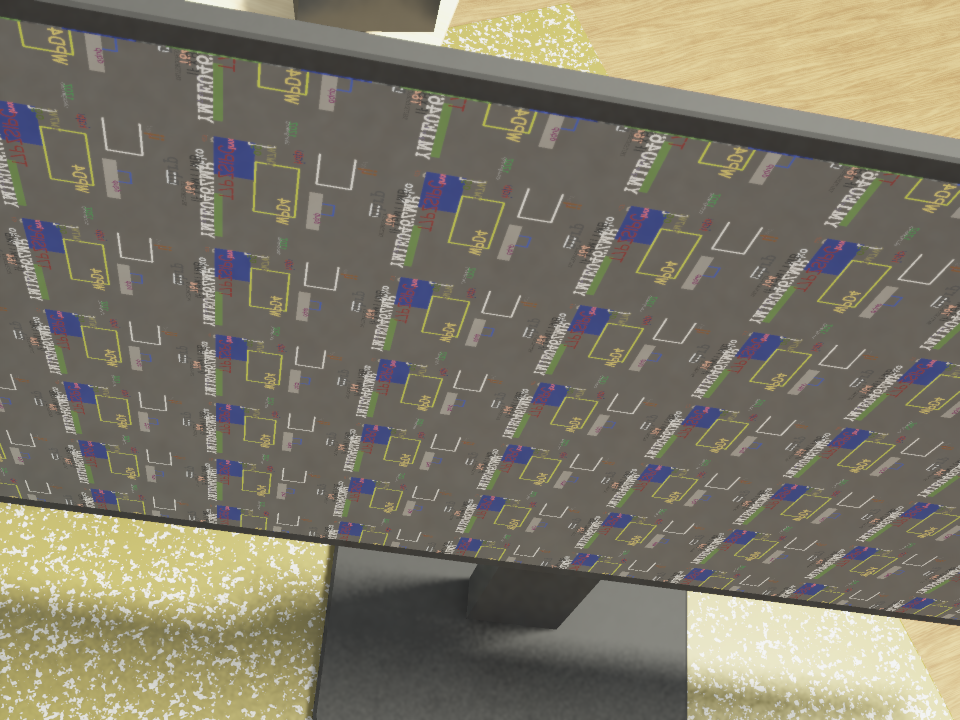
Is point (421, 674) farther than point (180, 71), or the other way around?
point (421, 674)

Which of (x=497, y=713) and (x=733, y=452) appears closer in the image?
(x=733, y=452)

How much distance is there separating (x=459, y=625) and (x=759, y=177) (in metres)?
0.48

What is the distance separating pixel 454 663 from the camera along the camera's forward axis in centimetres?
75.1

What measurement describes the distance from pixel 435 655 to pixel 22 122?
482mm

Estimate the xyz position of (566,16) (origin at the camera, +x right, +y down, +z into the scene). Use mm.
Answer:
(67, -268, 1002)

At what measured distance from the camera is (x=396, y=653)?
0.75 metres

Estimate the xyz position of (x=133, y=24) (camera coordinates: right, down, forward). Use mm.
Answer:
(-82, -80, 305)

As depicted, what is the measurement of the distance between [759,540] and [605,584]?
0.724ft

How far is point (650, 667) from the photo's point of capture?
0.77 m

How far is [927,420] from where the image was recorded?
1.510 feet

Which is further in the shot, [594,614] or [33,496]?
[594,614]

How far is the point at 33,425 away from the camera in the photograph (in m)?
0.53

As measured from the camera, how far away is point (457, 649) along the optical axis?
75.5 centimetres

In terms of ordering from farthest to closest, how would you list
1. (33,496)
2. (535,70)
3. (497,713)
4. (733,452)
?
(497,713), (33,496), (733,452), (535,70)

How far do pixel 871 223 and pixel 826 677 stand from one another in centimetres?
51.4

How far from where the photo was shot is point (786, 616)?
0.81 metres

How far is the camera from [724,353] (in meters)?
0.43

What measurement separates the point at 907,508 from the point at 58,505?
38.6 cm

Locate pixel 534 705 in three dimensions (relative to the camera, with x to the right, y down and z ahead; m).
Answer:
(0.032, 0.201, 0.748)

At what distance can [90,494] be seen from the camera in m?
0.59

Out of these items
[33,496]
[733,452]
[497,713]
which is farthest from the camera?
[497,713]

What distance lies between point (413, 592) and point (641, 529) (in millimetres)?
225
